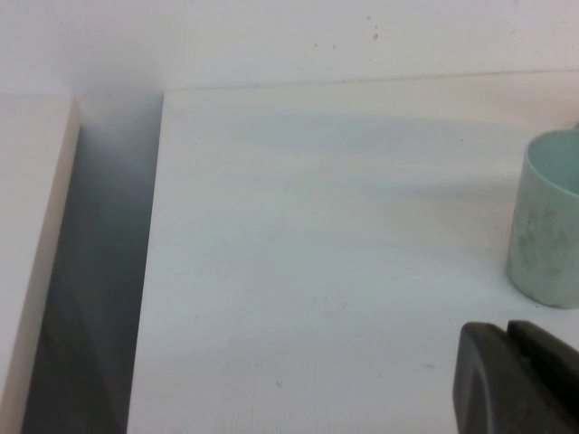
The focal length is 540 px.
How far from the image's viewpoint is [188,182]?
465mm

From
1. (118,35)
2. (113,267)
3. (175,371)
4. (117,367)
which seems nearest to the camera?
(175,371)

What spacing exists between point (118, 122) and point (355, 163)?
1.003 feet

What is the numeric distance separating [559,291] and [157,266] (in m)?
0.255

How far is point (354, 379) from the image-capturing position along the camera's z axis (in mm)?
305

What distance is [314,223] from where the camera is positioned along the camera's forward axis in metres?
0.417

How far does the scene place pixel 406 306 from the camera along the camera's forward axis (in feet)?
1.143

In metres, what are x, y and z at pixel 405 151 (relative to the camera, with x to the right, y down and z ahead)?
(0.109, -0.067, 0.501)

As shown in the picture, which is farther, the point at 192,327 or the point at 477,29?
the point at 477,29

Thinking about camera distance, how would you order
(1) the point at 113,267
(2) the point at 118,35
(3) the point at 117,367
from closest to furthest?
(2) the point at 118,35 < (1) the point at 113,267 < (3) the point at 117,367

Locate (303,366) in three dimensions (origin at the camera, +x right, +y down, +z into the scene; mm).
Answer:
(10, 81, 312)

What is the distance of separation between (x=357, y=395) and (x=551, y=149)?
0.613 ft

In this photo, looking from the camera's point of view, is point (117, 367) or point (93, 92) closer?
point (93, 92)

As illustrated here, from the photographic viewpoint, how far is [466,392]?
106mm

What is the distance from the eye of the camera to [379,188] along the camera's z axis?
0.454m

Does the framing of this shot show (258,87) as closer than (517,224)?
No

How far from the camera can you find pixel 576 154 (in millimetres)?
335

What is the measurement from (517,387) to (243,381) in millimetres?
236

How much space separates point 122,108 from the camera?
63.0 cm

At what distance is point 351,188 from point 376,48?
23.0 centimetres

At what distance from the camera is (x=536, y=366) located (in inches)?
3.62

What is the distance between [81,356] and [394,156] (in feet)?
1.977

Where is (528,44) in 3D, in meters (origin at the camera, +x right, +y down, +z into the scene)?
(0.271, -0.201, 0.616)
